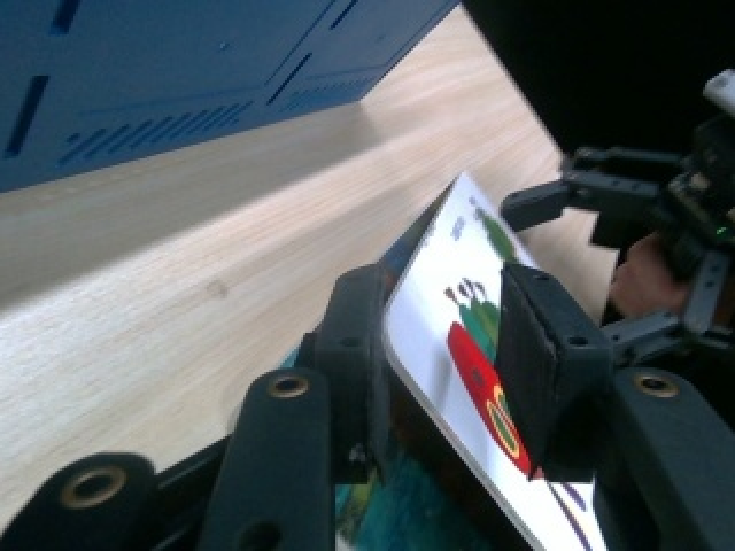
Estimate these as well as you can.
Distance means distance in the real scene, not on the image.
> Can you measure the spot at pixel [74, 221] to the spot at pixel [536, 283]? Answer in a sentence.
From the spot at pixel [74, 221] to the spot at pixel [536, 283] it is 11.0 cm.
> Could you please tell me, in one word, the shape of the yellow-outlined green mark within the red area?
Oval
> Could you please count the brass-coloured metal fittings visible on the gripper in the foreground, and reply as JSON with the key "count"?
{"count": 3}
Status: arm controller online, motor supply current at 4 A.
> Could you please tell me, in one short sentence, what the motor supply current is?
The motor supply current is 4 A.
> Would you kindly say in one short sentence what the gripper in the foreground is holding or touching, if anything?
The gripper is holding a book with a white cover and a picture of a red-headed green caterpillar.
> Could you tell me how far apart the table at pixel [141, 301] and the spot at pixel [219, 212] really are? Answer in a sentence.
The spot at pixel [219, 212] lies at a distance from the table at pixel [141, 301] of about 4.1 cm.
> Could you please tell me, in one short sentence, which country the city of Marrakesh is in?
Marrakesh is in Morocco.
